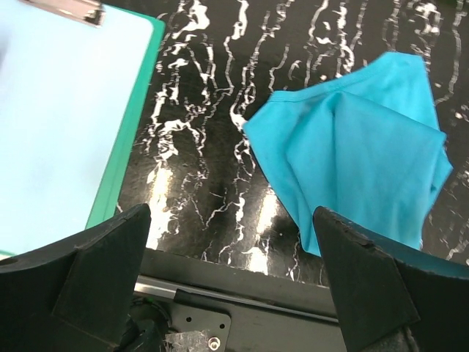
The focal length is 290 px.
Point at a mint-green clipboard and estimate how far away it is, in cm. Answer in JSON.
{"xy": [58, 125], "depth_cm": 33.3}
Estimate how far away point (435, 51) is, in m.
0.37
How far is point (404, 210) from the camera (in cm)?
28.2
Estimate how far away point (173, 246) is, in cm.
34.3
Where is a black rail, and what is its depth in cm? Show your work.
Location: (293, 292)
Edge pixels: (237, 296), (243, 270)
Size in the image = √((243 − 237)² + (296 − 270)²) = 27 px
True size ≈ 3.4 cm
Depth = focal length × true size / size in the image = 290 × 3.4 / 27 = 36.5 cm
